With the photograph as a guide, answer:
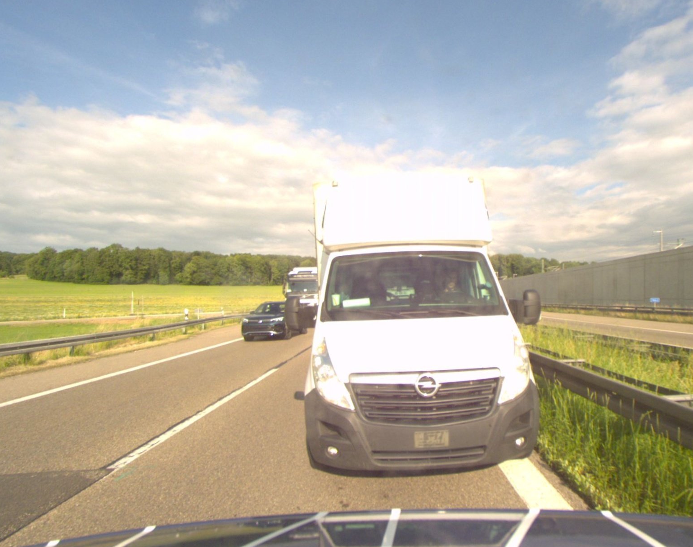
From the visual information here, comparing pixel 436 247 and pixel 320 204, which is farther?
pixel 320 204

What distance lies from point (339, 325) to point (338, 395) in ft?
3.04

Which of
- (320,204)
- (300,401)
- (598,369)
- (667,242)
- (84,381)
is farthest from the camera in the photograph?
(667,242)

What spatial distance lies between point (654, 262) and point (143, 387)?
4194 cm

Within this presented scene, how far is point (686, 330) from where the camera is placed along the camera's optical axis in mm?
18196

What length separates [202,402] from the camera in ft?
23.7

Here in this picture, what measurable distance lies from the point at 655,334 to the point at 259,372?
1693cm

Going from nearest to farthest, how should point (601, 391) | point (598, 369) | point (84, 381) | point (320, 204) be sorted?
point (601, 391)
point (320, 204)
point (598, 369)
point (84, 381)

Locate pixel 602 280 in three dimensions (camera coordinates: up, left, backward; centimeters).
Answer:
(-76, -2972, -4391)

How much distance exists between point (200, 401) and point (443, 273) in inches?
208

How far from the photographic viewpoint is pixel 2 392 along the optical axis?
30.9ft

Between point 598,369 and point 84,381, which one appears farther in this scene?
point 84,381

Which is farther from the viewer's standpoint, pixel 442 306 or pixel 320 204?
pixel 320 204

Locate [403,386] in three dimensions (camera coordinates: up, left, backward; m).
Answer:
(-0.83, -0.44, -2.92)

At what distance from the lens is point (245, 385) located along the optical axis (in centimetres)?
853

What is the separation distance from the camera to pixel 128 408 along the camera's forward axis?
23.4 feet

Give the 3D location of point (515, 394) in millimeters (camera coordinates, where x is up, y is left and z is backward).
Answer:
(-979, -1381, -3103)

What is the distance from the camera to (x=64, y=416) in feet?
22.7

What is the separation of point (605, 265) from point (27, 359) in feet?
162

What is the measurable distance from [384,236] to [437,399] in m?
1.99

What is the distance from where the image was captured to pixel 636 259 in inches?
1479

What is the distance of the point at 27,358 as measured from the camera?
12.0 m

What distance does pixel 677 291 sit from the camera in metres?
31.7
